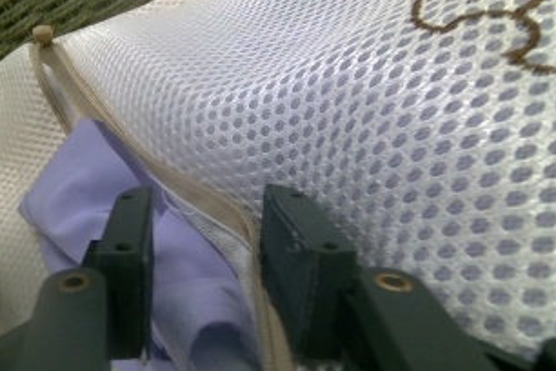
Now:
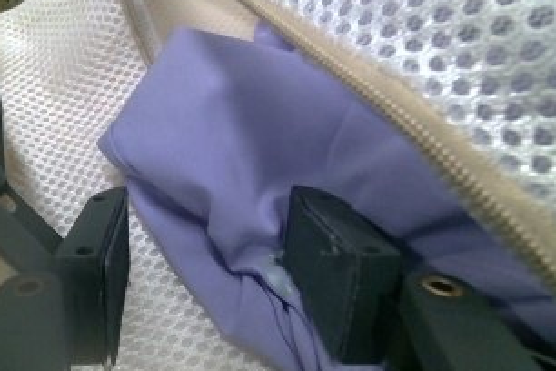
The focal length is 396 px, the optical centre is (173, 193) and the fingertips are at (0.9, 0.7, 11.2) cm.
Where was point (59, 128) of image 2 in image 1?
out of view
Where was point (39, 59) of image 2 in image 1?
out of view
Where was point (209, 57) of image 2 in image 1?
[102, 143]
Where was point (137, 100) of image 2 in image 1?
[48, 173]
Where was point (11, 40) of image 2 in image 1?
out of view
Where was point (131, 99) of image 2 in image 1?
[43, 172]
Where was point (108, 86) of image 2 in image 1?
[36, 156]
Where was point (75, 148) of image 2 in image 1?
[7, 212]
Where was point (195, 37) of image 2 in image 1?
[91, 126]
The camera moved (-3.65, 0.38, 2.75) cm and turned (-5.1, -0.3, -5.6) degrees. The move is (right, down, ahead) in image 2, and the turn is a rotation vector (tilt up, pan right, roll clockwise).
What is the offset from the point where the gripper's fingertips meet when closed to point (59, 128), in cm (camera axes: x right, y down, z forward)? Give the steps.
Same point in image 1: out of view, so can't triangulate
Depth ≈ 15.7 cm
Right of the camera = (x - centre x) * depth / focal length = (59 - 173) * 15.7 / 396 = -4.5 cm
Down from the camera = (y - centre y) * depth / focal length = (128 - 193) * 15.7 / 396 = -2.6 cm
Offset = (right, down, depth) - fingertips = (-4.5, -2.6, 15.7) - (0.9, 0.7, 11.2) = (-5.4, -3.3, 4.5) cm
Would closing now pinch that exact spot? no
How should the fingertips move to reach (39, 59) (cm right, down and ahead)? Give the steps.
Same point in image 1: out of view, so can't triangulate
Depth ≈ 17.8 cm
Right of the camera = (x - centre x) * depth / focal length = (39 - 173) * 17.8 / 396 = -6.0 cm
Down from the camera = (y - centre y) * depth / focal length = (59 - 193) * 17.8 / 396 = -6.0 cm
Offset = (right, down, depth) - fingertips = (-6.0, -6.0, 17.8) - (0.9, 0.7, 11.2) = (-6.9, -6.7, 6.6) cm
Would closing now pinch that exact spot? no
